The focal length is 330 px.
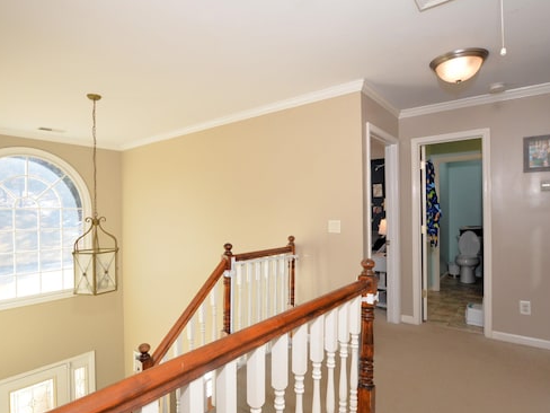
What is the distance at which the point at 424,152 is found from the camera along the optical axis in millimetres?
3844

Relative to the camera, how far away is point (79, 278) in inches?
132

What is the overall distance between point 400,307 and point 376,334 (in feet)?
1.81

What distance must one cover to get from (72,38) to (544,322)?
441cm

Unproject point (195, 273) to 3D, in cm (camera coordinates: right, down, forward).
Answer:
(-103, 86, 419)

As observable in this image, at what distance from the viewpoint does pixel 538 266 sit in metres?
3.13

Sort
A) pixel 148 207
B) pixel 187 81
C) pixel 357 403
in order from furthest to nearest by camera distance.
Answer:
pixel 148 207, pixel 187 81, pixel 357 403

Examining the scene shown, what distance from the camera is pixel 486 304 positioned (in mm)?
3351

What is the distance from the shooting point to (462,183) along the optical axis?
6.63 meters

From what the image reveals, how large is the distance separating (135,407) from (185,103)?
3.08 metres

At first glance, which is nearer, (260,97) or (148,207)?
(260,97)

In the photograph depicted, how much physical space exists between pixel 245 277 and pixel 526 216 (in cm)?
264

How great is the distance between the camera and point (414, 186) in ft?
12.2

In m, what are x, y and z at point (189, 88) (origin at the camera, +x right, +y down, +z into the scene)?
(-0.77, -1.06, 2.98)

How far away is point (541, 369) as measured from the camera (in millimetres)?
2680

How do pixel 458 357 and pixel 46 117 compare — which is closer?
pixel 458 357

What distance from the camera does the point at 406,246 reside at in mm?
3746

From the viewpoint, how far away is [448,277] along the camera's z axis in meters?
6.23

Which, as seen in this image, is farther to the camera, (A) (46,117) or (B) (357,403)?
(A) (46,117)

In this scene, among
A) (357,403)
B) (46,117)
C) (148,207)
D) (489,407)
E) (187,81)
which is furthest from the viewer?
(148,207)

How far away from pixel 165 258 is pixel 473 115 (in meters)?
4.05

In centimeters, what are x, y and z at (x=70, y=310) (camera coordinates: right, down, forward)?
(-292, 148, 456)

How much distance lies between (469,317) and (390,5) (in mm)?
3300
